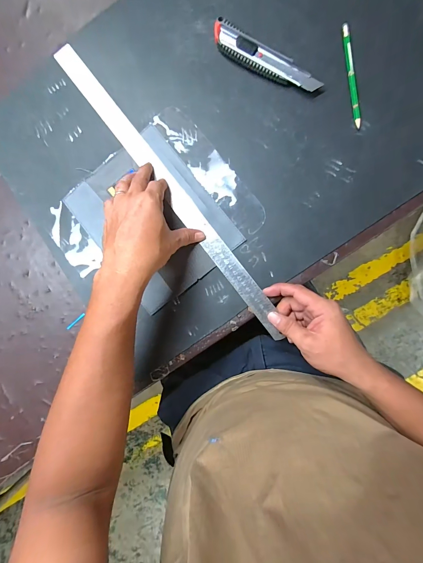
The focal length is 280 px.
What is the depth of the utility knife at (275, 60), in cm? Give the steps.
Edge pixels: (213, 25), (320, 89)
Physical size parallel to the image plane: about 16.9 cm
Apparent size = sqrt((320 - 213)^2 + (89 - 25)^2) = 125 px
Distance from the camera = focal length * physical size / apparent size = 280 * 16.9 / 125 = 37.9 cm
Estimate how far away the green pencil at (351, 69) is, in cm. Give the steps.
Edge pixels: (344, 23), (359, 130)
Physical size parallel to the image plane: about 14.4 cm
Apparent size = sqrt((359 - 344)^2 + (130 - 23)^2) = 108 px
Distance from the camera = focal length * physical size / apparent size = 280 * 14.4 / 108 = 37.3 cm
